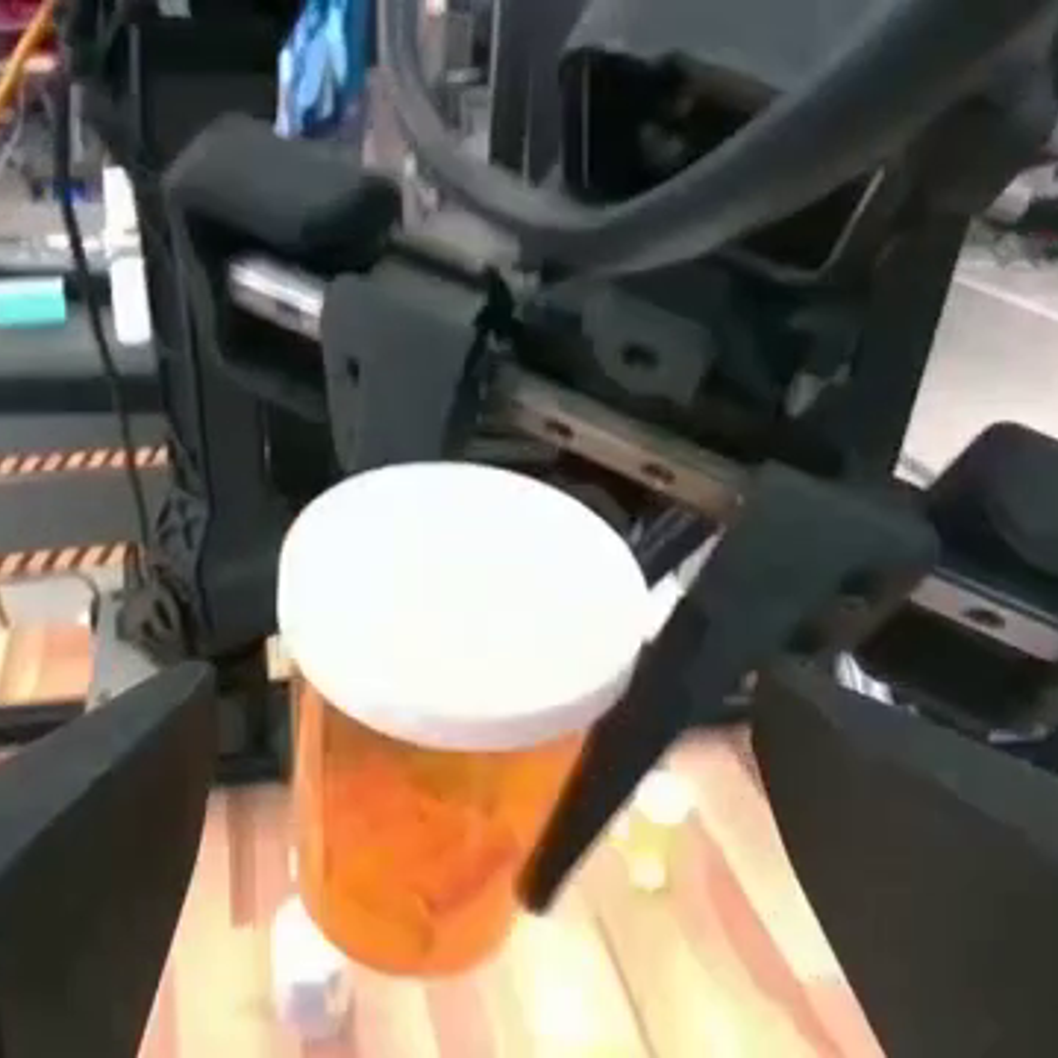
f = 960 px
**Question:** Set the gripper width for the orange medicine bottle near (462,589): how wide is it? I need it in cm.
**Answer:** I'd say 3.4 cm.

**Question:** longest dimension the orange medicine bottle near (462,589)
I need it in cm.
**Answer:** 7.2 cm end to end.

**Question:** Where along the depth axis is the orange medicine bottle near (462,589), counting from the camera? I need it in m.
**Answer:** The depth is 0.115 m.

